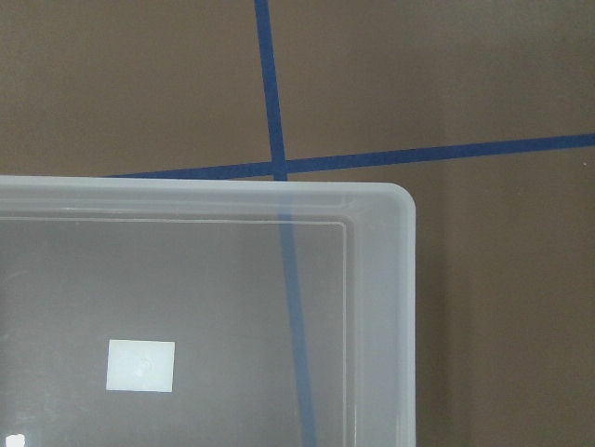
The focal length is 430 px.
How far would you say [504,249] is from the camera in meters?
0.313

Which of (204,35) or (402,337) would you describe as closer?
(402,337)

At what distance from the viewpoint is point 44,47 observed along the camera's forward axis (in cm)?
28.9

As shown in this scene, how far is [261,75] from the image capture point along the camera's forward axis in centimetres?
30.1

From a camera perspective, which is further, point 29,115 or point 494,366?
point 494,366

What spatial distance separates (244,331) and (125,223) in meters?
0.108

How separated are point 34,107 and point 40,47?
4.0 centimetres

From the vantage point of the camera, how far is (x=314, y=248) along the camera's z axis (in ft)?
0.990

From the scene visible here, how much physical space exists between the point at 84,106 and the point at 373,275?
228 mm

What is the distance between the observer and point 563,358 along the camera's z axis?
316mm

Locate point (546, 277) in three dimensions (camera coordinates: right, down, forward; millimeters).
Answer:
(181, 37, 316)

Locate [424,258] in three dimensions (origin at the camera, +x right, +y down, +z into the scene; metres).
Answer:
(0.090, 0.023, 0.308)

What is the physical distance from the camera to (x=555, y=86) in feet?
1.044

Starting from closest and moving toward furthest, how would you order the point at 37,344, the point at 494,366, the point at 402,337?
the point at 402,337
the point at 37,344
the point at 494,366

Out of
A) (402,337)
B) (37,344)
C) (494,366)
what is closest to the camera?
(402,337)

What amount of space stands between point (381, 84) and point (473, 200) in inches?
4.19

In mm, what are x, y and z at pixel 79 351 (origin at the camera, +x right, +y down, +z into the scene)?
(-146, 84, 288)

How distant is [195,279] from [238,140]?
100 mm

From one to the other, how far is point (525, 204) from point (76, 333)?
327 mm

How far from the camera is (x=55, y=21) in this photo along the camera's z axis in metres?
0.290

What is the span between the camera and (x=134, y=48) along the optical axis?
29.4 centimetres

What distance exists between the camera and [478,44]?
314mm
